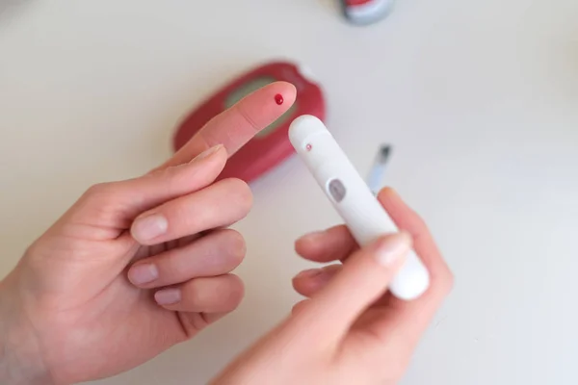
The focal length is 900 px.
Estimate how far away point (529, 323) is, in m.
0.469
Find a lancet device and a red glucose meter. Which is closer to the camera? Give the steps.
Lancet device: at (353, 197), depth ≈ 39.4 cm
Red glucose meter: at (272, 135), depth ≈ 53.4 cm
Depths: 39.4 < 53.4
Answer: lancet device
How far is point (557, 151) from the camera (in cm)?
51.0
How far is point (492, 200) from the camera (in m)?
0.503
